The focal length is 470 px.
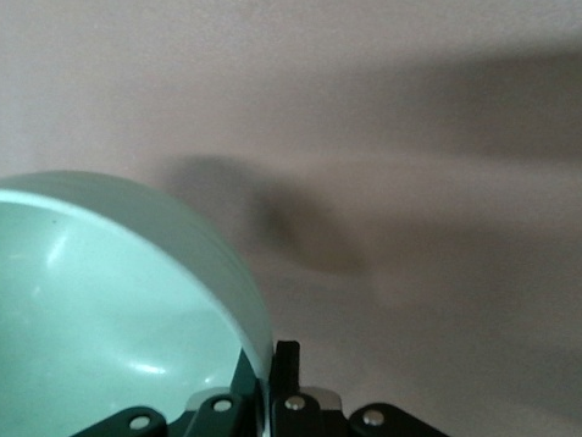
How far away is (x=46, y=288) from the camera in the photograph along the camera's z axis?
7.48 inches

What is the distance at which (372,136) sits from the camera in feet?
0.52

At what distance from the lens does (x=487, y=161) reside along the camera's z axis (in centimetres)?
13.7

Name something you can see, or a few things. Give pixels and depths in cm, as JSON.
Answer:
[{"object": "bowl wall", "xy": [79, 315], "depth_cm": 19.6}]

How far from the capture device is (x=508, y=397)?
15.8 centimetres

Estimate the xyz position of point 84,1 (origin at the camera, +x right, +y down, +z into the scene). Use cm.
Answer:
(-10.1, -10.6, 22.7)

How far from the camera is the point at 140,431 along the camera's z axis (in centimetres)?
10.9

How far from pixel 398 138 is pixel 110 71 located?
15.6cm

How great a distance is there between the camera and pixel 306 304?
19.9 cm

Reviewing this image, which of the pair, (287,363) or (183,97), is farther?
(183,97)

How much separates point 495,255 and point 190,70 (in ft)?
0.46

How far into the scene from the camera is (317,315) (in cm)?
19.7

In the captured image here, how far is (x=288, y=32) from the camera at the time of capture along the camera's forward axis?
164 mm

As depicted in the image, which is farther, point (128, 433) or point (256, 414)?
point (256, 414)

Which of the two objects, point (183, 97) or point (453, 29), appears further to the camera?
point (183, 97)

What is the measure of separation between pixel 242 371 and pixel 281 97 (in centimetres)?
9.7

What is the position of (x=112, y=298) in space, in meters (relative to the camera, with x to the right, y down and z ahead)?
(-0.073, 0.033, 0.197)

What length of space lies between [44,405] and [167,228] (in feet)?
0.36
